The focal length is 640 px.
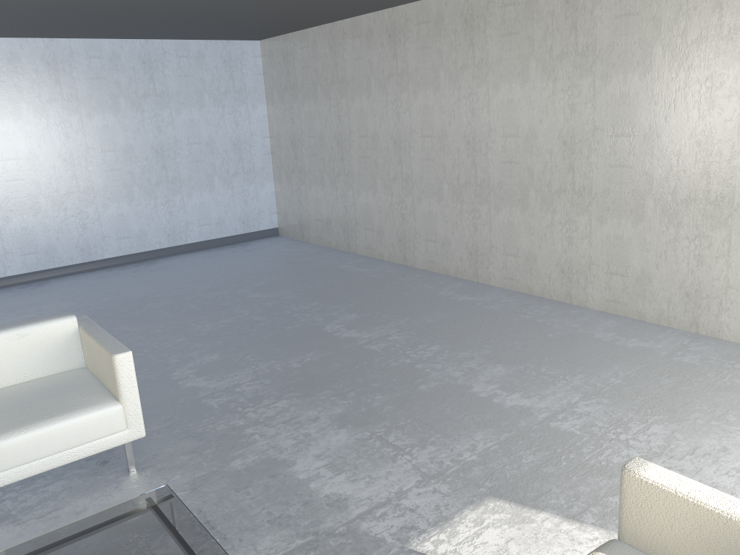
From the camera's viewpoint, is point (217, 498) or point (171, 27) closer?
point (217, 498)

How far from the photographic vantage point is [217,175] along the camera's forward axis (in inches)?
316

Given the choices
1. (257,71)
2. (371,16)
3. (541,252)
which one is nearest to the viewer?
(541,252)

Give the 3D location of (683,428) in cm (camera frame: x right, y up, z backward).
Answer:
(153, -74, -313)

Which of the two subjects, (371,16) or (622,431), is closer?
(622,431)

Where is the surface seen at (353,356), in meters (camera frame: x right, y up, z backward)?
(-0.11, -0.53, -4.30)

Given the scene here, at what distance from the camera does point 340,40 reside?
6755 mm

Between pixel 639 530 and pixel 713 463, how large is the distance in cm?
130

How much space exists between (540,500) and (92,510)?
191cm

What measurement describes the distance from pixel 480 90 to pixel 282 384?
3.04 meters

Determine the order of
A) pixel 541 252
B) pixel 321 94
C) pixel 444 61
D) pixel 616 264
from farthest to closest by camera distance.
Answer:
pixel 321 94 → pixel 444 61 → pixel 541 252 → pixel 616 264

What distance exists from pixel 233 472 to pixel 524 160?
11.2 ft

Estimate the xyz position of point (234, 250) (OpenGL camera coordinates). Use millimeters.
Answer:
(-1676, 335, -7927)

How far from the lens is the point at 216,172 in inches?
315

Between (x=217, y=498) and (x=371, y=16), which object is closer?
(x=217, y=498)

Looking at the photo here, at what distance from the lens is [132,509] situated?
2.43m

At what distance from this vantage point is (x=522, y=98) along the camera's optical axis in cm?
507

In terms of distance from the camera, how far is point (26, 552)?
2223 millimetres

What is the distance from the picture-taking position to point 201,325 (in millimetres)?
5140

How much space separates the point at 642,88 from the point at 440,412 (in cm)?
259

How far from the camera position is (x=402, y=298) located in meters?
5.53

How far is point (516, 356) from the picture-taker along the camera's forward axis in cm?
413

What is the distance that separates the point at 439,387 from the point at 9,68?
18.4 ft
